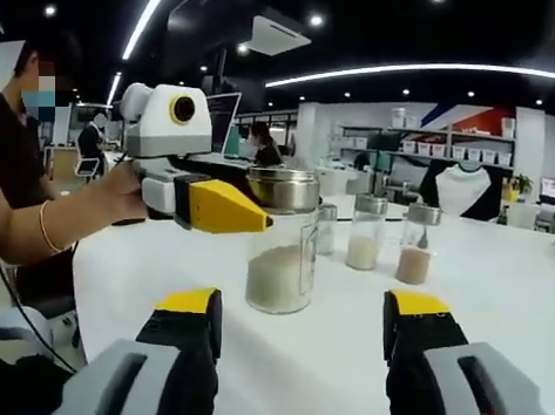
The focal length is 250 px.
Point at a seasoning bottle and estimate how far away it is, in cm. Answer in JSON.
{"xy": [366, 231], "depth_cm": 37.9}
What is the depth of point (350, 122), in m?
5.568
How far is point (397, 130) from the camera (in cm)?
505.6
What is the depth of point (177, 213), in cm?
14.1
